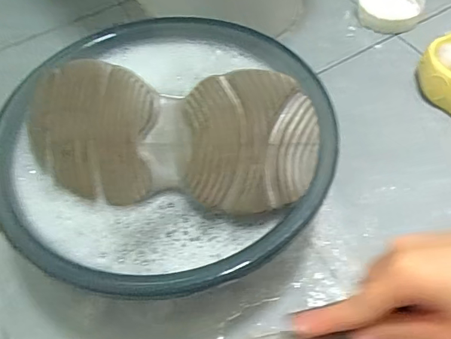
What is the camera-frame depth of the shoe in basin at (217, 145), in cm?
41.0
